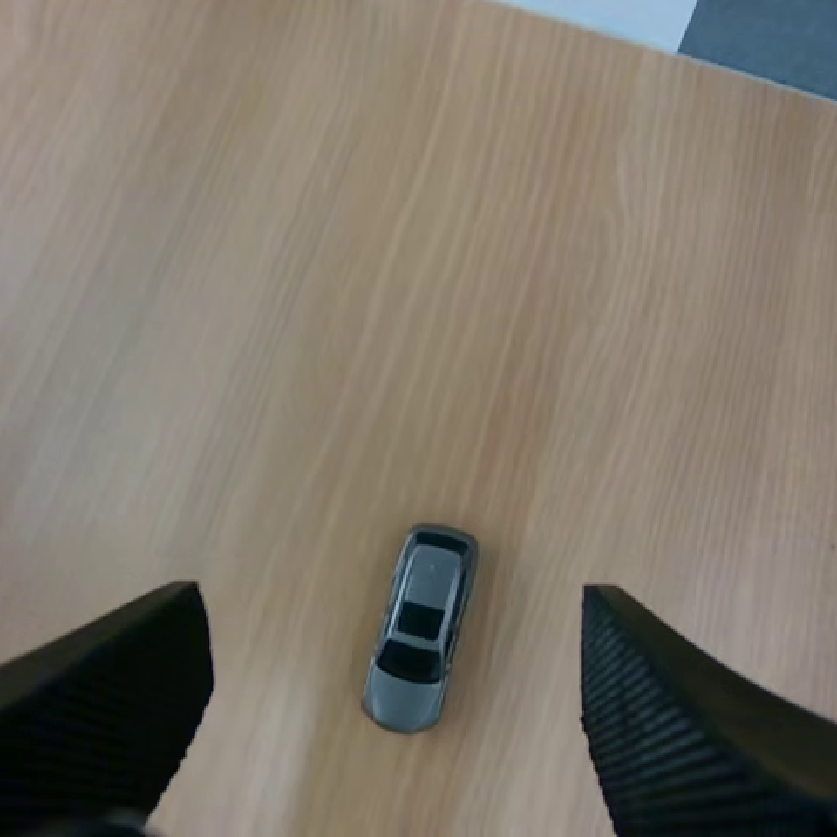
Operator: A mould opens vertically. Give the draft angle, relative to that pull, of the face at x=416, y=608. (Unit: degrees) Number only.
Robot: 84
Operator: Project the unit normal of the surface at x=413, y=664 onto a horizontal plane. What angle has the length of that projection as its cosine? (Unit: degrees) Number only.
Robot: 72
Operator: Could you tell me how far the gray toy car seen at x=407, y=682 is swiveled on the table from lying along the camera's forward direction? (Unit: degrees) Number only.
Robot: 12
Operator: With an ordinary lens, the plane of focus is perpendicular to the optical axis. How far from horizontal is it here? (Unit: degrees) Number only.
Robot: 12
